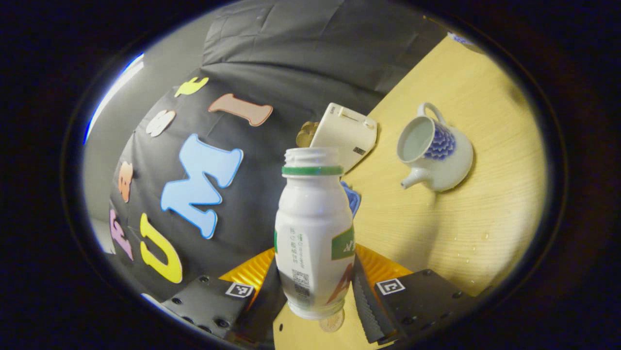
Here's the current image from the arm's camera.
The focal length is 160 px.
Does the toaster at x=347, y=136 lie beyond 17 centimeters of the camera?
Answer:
yes
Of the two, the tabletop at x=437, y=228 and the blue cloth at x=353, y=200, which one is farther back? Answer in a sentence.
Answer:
Looking at the tabletop at x=437, y=228 and the blue cloth at x=353, y=200, the one further back is the blue cloth.
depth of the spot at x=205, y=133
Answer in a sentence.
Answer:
The spot at x=205, y=133 sits 53.0 centimeters from the camera.
